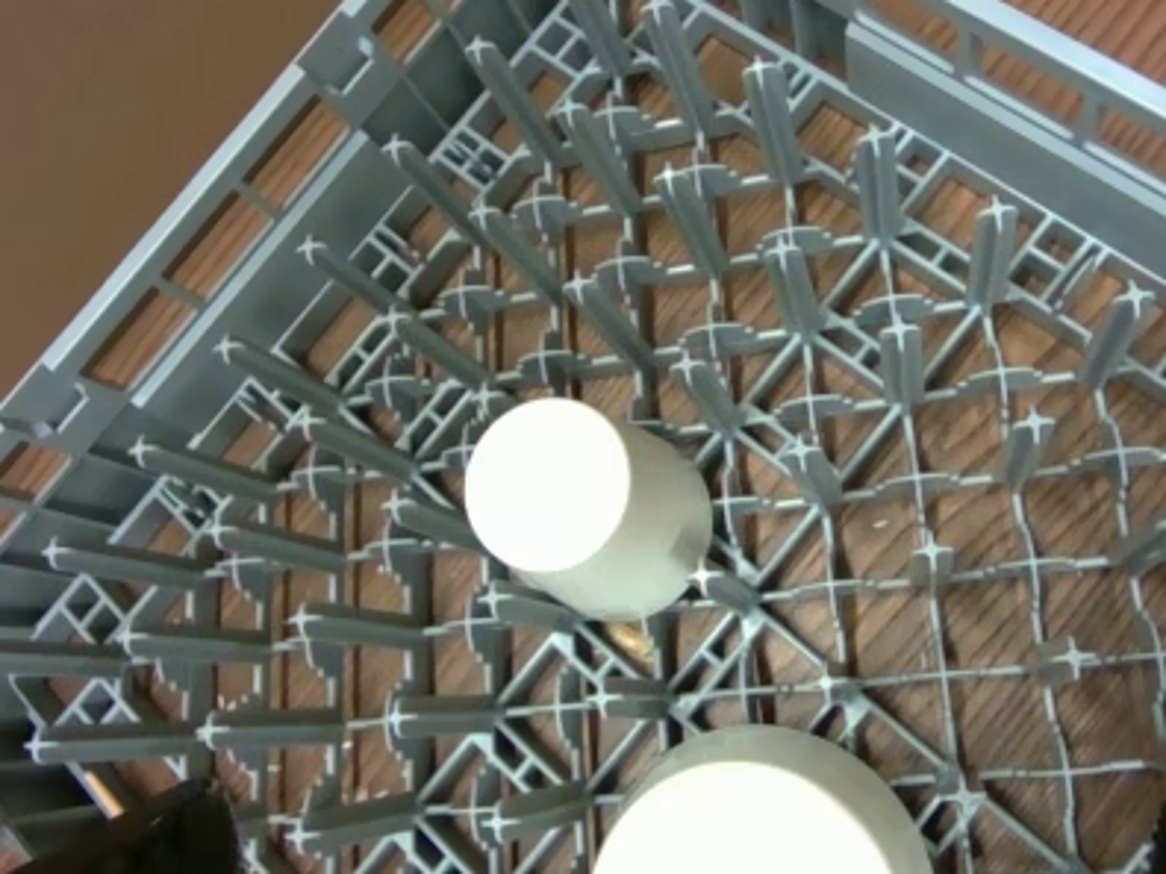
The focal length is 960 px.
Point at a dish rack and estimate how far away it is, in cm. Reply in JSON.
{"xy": [1161, 445], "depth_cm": 37.0}
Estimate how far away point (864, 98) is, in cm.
41.6
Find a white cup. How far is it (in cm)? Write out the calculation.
Pixel: (587, 492)
Edges: (540, 586), (631, 428)
Size in the image = √((631 - 540)² + (586 - 428)²) = 182 px
True size ≈ 5.9 cm
Distance = focal length × true size / size in the image = 960 × 5.9 / 182 = 31.1 cm
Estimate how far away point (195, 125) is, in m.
0.474
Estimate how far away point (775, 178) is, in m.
0.415
